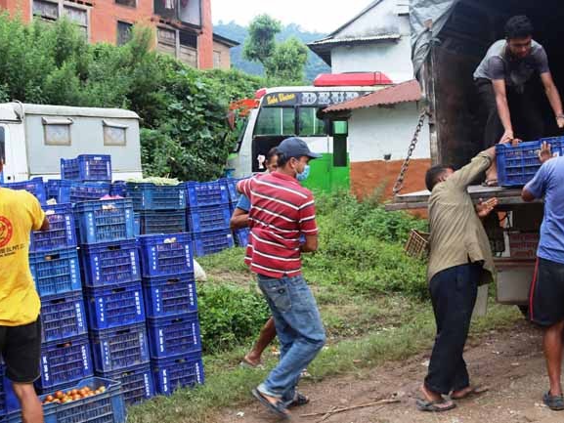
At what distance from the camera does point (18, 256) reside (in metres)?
4.21

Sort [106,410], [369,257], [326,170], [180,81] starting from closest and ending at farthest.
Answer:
1. [106,410]
2. [369,257]
3. [326,170]
4. [180,81]

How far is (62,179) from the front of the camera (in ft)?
35.3

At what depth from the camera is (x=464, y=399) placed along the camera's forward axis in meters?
5.42

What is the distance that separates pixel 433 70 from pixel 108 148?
679cm

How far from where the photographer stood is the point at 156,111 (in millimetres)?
20007

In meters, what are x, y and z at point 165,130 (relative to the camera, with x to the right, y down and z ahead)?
(-3.08, -2.15, 19.56)

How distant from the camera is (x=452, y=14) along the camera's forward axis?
702cm

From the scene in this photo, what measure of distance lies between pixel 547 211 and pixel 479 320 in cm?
300

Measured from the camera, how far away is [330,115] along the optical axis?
1655 centimetres

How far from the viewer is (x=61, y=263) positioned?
5.04 meters

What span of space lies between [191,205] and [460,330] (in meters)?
6.75

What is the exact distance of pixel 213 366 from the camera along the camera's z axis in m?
6.46

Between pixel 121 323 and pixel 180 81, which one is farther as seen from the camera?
pixel 180 81

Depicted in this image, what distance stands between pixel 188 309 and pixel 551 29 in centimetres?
600

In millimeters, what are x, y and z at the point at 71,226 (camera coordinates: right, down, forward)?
(-1457, 102, 5132)

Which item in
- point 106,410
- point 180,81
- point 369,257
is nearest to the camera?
point 106,410

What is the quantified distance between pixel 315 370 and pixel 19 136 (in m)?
6.57

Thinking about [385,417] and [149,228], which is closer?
[385,417]

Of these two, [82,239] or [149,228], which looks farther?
[149,228]

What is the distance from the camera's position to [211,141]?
20.8 metres

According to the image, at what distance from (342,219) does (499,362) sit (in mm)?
7261

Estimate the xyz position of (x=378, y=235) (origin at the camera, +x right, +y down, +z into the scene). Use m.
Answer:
(1.69, 0.43, 12.85)
